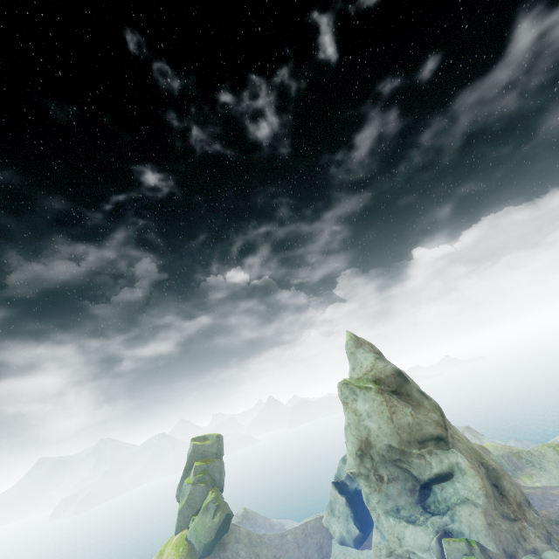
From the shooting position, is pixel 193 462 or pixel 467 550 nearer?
pixel 467 550

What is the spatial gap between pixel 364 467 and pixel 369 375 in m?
10.7

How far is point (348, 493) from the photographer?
47.7 m

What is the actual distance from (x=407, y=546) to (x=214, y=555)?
113 feet

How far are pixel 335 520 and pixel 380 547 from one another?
16.0 metres

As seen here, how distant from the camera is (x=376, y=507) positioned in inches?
1298

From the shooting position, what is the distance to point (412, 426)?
1291 inches

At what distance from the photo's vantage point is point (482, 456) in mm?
30875

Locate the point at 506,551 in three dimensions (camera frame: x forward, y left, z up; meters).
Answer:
(23.95, -19.42, -23.32)

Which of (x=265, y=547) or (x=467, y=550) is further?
(x=265, y=547)

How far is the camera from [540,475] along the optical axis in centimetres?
4669

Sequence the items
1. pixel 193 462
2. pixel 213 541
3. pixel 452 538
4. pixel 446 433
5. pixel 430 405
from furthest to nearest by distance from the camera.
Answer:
1. pixel 193 462
2. pixel 213 541
3. pixel 430 405
4. pixel 446 433
5. pixel 452 538

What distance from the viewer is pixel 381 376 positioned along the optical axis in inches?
1463

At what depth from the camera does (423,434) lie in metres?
32.3

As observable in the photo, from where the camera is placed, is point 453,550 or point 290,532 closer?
point 453,550

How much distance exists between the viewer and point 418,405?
34844mm

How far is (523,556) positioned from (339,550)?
30057 millimetres

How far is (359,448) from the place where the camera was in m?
34.1

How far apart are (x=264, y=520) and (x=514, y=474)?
53072mm

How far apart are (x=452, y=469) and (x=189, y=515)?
4545 centimetres

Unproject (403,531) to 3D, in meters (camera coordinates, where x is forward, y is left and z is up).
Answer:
(28.12, -12.44, -25.36)

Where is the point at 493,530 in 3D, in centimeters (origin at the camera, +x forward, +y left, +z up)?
(2491, -1903, -2238)

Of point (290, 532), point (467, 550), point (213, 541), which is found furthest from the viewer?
point (290, 532)
